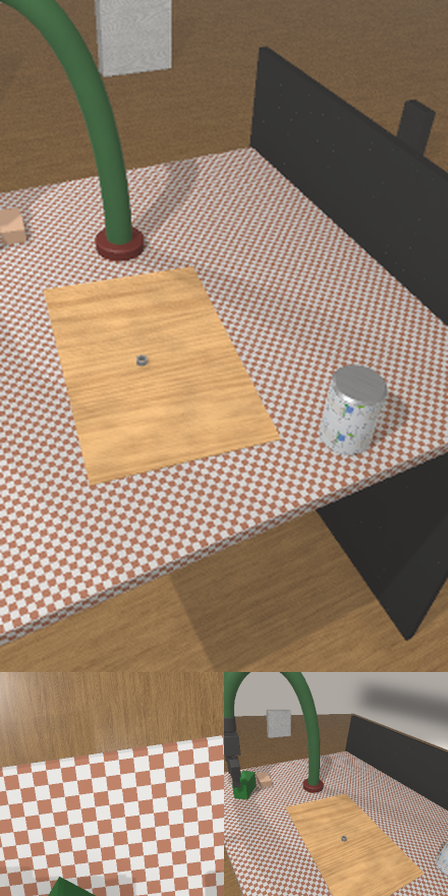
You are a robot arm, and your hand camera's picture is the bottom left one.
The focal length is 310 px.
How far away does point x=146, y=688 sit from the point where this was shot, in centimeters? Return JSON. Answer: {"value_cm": 101.7}
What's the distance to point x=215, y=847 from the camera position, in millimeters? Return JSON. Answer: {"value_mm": 217}
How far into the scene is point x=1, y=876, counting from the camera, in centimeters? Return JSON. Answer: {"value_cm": 20.1}
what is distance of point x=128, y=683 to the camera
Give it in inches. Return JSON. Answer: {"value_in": 39.7}
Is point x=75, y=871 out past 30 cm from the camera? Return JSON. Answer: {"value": false}
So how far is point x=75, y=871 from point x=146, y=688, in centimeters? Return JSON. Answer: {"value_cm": 89.1}
